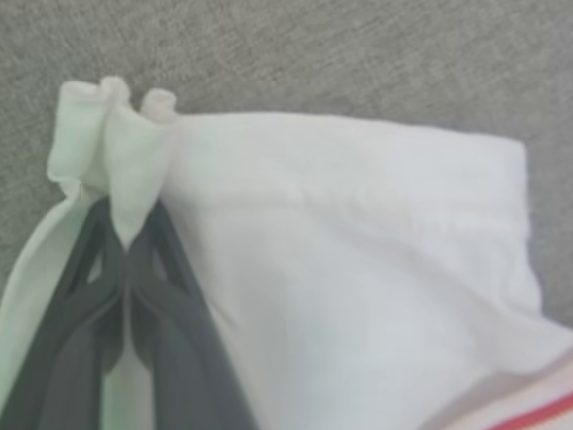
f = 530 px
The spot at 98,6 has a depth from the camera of 87mm.
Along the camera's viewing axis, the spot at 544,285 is 134mm out.
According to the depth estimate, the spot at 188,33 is 95mm from the camera.
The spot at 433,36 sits 117mm from the camera.
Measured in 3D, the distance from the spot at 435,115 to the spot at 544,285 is 47mm.
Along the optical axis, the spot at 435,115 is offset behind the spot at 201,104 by 22mm.
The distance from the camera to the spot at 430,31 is 117mm.
